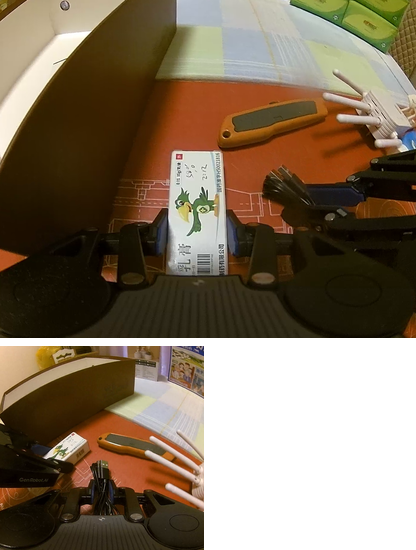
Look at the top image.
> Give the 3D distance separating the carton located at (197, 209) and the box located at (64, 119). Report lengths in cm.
9.1 centimetres
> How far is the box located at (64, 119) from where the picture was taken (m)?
0.089 metres
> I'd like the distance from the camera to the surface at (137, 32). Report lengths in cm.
15.5 centimetres
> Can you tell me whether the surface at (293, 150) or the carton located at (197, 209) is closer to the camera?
the carton located at (197, 209)
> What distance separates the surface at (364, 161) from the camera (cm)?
21.1 centimetres
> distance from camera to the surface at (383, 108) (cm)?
18.8 centimetres
